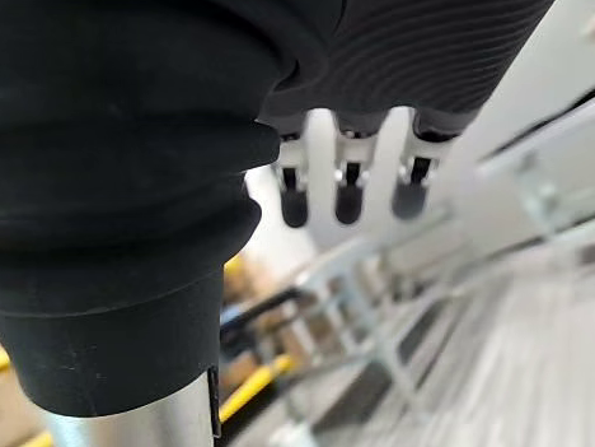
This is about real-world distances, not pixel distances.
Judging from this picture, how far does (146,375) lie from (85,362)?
10 millimetres

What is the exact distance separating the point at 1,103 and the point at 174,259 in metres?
0.029

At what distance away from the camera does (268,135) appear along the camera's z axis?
73 millimetres

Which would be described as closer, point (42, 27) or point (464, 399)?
point (42, 27)

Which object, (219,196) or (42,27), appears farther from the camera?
(219,196)

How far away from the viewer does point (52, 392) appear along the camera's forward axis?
65 millimetres

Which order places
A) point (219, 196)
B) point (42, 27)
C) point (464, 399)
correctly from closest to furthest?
point (42, 27) → point (219, 196) → point (464, 399)

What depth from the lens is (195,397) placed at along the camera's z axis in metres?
0.074

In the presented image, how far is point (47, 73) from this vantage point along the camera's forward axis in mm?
45

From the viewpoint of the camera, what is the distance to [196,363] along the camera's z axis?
0.072 meters

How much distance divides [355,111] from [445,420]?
136.8cm

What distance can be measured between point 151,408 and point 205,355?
13 mm

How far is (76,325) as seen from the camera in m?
0.059

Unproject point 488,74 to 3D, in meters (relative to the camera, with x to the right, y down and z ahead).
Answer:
(0.039, -0.030, 0.082)

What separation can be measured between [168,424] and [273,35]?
71 millimetres

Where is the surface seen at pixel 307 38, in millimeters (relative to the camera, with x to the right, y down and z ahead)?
(1, -29, 63)

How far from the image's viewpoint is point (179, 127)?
0.186 feet

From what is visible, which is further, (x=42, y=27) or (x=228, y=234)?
(x=228, y=234)

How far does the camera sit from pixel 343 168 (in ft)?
0.478

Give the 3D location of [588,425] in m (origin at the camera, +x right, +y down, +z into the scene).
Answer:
(0.688, 0.478, 0.865)

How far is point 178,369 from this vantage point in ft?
0.229

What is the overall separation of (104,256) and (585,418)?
3.942ft

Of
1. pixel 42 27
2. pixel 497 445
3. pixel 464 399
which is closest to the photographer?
pixel 42 27
